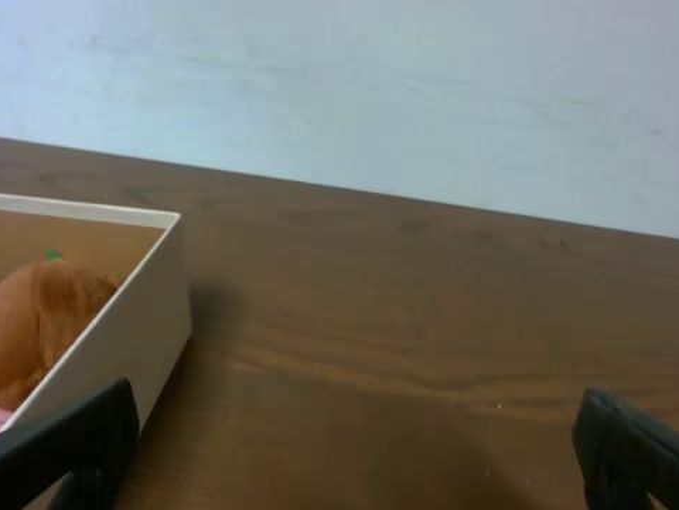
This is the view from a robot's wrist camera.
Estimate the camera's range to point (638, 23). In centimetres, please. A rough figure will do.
45 cm
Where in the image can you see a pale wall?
(470, 99)
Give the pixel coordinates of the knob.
I'd need a view that shows the knob, and this one doesn't.
